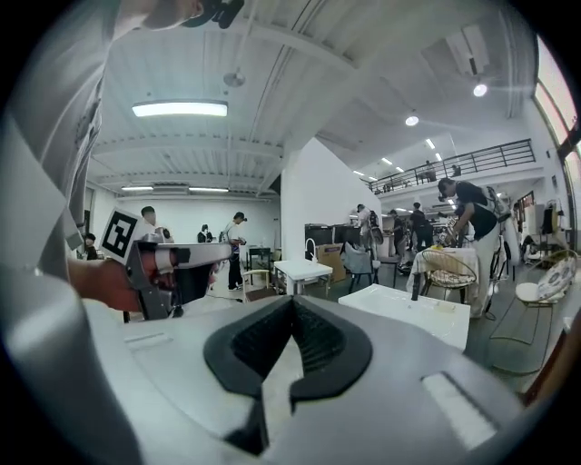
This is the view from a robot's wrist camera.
[request] What depth does the camera see point <263, 232> at, in m? Number only.
[reply] 4.95
[request] What depth does the camera see the table at <408, 319> at, in m? Number only.
[reply] 0.54
[request] What depth does the camera see point <203, 302> at, in m? Number only.
[reply] 1.96
[request] What depth does the camera see point <209, 308> at, in m? Number only.
[reply] 1.83
[request] What depth does the camera see point <339, 104> at, in m? Number only.
[reply] 1.18
[request] What depth does the camera see point <300, 206> at, in m? Number only.
[reply] 2.13
[request] Distance of point <369, 154> from camera < 3 meters? Yes or no?
[reply] no
[request] What distance is point <340, 209> from the camera at, in m? Number only.
[reply] 3.46
